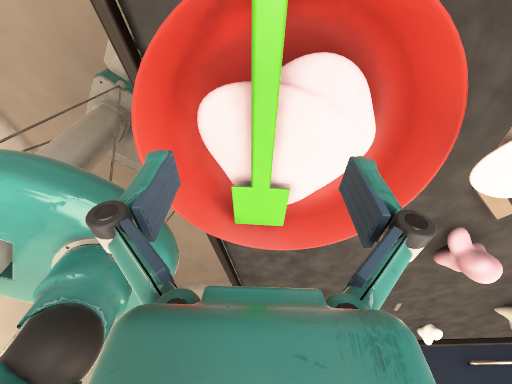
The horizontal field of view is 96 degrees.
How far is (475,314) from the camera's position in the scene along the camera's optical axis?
70.2 centimetres

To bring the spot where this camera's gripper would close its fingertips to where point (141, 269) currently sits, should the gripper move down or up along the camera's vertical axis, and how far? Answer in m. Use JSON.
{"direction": "down", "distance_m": 0.038}

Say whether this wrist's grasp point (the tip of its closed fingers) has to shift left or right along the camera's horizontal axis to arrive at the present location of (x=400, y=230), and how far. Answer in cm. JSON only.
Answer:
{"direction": "right", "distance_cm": 5.3}

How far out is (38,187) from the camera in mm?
365

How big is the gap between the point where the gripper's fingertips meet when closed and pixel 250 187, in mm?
133

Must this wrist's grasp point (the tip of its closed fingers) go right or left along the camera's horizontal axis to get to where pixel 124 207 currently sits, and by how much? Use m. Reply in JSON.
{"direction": "left", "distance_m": 0.055}

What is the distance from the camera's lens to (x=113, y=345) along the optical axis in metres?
0.05

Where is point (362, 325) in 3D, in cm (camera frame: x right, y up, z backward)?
(2.4, -3.0, -5.2)

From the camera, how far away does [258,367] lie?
45 mm

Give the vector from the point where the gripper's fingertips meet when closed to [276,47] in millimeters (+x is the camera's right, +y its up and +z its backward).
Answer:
(11, 85, -21)

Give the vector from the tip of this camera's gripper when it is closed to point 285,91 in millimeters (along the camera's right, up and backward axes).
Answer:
(22, 72, -62)

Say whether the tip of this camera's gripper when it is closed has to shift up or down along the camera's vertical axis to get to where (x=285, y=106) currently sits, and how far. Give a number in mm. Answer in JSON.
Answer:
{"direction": "up", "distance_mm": 62}

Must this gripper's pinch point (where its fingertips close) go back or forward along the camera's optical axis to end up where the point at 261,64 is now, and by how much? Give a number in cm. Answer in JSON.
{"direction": "forward", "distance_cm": 3.0}

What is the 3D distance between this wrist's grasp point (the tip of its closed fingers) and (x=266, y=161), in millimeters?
101

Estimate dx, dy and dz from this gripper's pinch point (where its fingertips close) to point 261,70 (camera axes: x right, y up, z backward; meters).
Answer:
(0.001, 0.075, -0.033)

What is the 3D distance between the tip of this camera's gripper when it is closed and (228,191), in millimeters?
206

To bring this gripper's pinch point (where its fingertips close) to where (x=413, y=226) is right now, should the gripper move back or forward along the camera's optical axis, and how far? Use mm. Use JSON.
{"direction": "back", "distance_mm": 46}

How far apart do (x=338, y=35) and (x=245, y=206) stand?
20.2cm

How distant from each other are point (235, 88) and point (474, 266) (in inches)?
19.46

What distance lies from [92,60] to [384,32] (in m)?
1.17
